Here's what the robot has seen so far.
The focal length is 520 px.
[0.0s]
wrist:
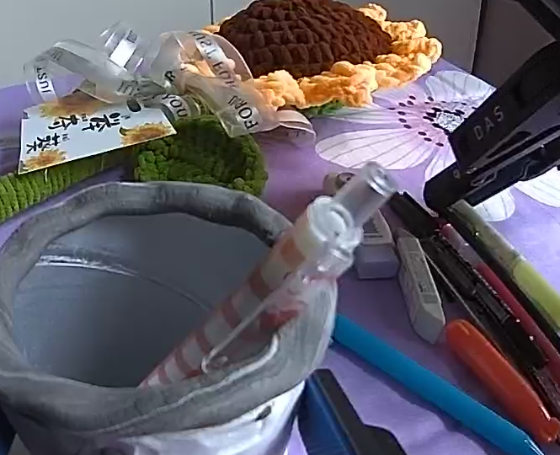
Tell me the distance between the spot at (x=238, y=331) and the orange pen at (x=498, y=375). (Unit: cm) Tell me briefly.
14.4 centimetres or so.
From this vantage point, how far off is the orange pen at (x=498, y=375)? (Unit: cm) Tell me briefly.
Roughly 18.9 centimetres.
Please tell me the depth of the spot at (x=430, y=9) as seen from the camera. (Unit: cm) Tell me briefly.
I'd say 83.2 centimetres.
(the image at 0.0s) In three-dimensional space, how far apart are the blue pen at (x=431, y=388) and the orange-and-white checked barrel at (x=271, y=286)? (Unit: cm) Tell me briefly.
13.0 centimetres or so.
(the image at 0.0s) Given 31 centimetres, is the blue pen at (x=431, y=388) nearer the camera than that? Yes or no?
Yes
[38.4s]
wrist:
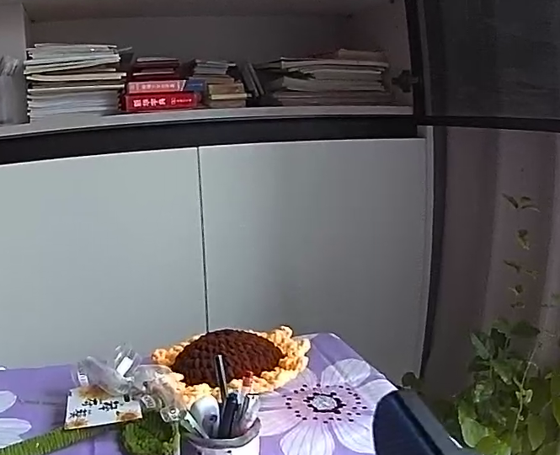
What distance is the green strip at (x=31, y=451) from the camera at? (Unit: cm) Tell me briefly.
About 48.0 centimetres from the camera.
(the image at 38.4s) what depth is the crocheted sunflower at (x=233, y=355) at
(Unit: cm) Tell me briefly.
The crocheted sunflower at (x=233, y=355) sits about 61.0 centimetres away.
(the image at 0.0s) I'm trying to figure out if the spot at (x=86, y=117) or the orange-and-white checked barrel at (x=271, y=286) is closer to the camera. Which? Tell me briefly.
I'd say the orange-and-white checked barrel at (x=271, y=286).
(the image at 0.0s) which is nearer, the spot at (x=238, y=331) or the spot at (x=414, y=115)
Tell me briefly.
The spot at (x=238, y=331), it seems.
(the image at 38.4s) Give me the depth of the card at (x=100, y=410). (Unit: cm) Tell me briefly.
Around 54.9 centimetres.
